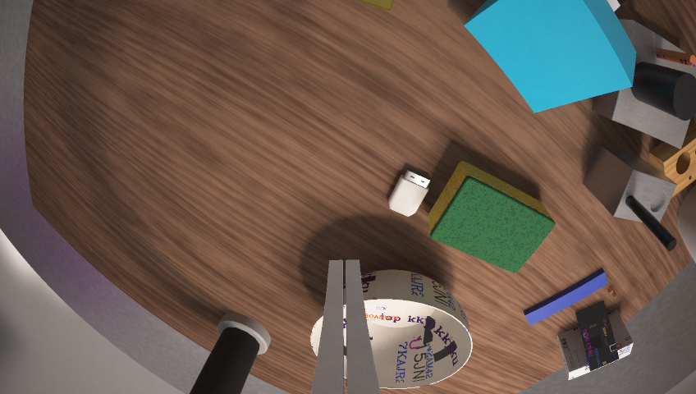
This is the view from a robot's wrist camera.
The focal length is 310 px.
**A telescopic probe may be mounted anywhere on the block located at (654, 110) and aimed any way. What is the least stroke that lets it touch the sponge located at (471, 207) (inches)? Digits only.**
4.2

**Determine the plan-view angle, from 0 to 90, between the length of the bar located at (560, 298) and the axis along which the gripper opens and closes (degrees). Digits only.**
40

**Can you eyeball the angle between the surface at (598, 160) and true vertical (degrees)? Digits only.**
0

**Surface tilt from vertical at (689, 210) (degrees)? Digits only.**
14

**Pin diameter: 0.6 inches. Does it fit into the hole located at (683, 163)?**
yep

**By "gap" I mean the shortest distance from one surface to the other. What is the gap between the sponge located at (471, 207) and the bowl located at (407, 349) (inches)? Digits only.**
1.7

